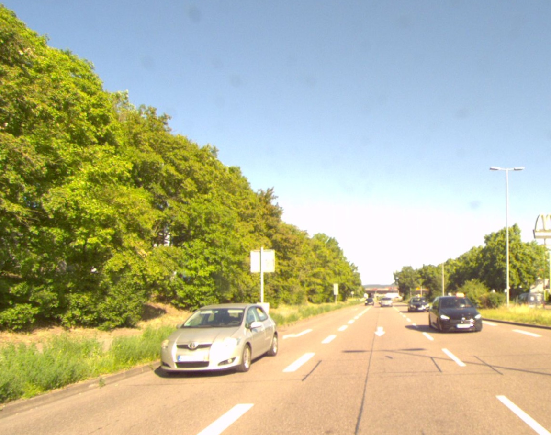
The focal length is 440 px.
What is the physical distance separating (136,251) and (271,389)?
11741mm

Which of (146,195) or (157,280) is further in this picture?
(146,195)

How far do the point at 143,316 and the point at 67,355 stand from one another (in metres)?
9.64

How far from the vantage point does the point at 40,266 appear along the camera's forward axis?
14965 mm

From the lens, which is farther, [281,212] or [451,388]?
[281,212]

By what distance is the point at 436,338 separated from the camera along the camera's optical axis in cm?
1504

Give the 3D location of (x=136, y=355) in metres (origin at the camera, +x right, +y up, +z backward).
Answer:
(-2.96, -3.10, -10.33)

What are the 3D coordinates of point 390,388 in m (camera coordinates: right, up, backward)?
(2.04, -3.02, -7.21)

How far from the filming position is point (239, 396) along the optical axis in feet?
24.9

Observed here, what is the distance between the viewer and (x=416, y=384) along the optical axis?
7.36m

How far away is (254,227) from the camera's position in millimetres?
36920

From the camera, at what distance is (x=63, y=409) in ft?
25.7

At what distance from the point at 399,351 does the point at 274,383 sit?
16.6ft

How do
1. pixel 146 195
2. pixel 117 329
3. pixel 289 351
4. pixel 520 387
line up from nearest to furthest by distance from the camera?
pixel 520 387, pixel 289 351, pixel 117 329, pixel 146 195

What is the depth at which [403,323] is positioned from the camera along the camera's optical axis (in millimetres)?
24283

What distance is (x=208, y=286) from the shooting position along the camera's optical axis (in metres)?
26.7

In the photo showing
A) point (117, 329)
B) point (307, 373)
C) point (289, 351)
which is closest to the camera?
point (307, 373)

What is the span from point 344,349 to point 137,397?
694cm

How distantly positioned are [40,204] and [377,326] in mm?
15583

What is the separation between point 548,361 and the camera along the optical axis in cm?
881

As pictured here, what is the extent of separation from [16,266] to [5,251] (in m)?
0.87

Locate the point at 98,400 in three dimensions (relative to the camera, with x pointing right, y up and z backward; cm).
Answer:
(-304, -329, -829)
